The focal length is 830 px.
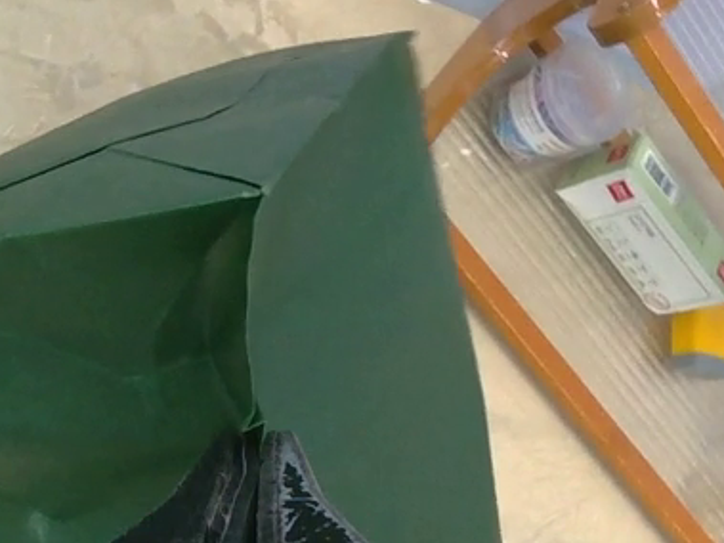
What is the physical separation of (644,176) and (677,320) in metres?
0.12

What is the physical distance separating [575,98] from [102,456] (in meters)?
0.37

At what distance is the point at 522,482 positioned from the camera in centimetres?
48.6

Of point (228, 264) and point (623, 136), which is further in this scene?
point (623, 136)

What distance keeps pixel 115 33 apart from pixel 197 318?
0.29 meters

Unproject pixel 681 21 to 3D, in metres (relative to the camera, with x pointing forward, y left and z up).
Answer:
(0.387, -0.143, 0.112)

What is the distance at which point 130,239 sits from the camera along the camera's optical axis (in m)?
0.14

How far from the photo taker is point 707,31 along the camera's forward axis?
0.40m

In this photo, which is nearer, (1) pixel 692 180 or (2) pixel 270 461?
(2) pixel 270 461

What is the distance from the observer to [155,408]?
148mm

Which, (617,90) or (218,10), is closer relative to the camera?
(218,10)

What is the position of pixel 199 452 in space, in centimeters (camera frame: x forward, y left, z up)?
(14.8, 3.0, -3.3)

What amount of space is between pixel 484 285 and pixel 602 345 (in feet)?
0.39

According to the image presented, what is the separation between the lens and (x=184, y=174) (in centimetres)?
14.7

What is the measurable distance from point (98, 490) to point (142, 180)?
6.3 centimetres

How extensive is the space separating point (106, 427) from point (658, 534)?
488mm

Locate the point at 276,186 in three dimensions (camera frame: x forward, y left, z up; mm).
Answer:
(142, 15, 14)

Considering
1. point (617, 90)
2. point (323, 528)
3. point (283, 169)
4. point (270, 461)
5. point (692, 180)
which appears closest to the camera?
point (323, 528)

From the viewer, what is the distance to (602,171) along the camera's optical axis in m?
0.49

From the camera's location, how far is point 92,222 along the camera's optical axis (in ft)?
0.44

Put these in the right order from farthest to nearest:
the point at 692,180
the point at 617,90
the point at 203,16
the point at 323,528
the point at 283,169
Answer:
the point at 692,180
the point at 617,90
the point at 203,16
the point at 283,169
the point at 323,528

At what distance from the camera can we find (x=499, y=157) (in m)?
0.51

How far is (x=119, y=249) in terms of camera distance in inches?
5.36
